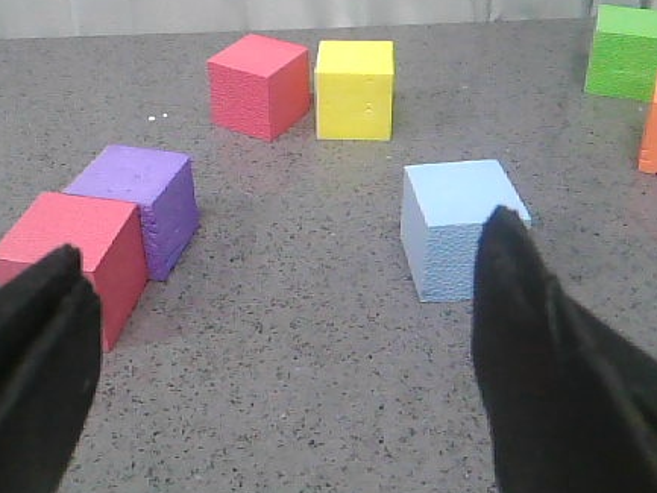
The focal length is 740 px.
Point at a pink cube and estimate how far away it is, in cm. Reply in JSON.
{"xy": [100, 228], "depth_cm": 41.6}
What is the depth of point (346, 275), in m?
0.467
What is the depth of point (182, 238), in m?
0.488
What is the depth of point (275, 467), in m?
0.356
